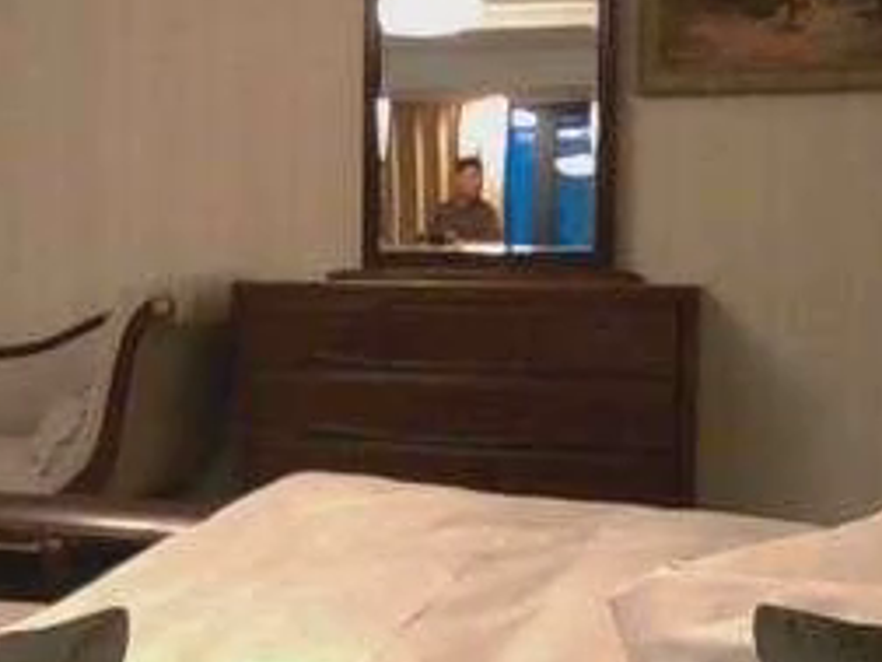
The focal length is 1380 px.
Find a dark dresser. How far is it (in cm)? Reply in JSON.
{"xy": [516, 387], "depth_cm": 326.0}
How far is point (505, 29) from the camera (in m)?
3.656
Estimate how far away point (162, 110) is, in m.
3.919
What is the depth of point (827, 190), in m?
3.507
